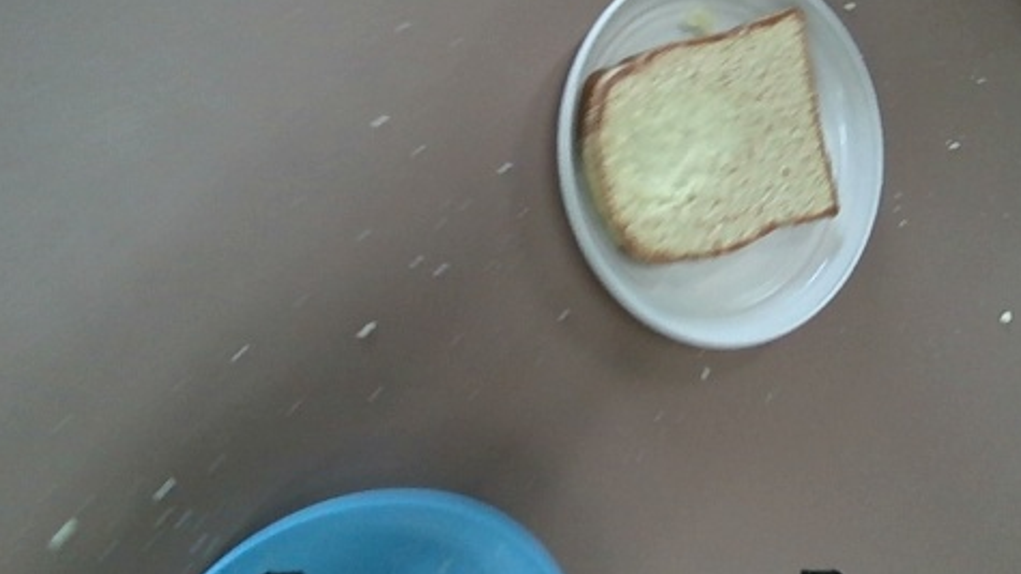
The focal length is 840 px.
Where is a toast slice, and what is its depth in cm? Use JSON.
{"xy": [699, 130], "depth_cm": 42.0}
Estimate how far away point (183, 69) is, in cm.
33.3
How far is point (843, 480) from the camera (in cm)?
50.1
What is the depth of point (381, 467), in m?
0.375
